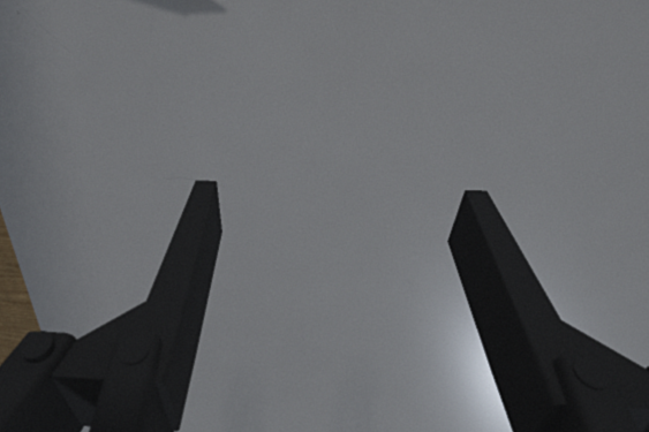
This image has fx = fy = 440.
Question: With respect to the gripper, is pixel (152, 76) located on the left or on the right?
Answer: left

Question: In a straight line, how far is pixel (291, 389) from the fingertips (centimetres)?
Answer: 21.6 cm

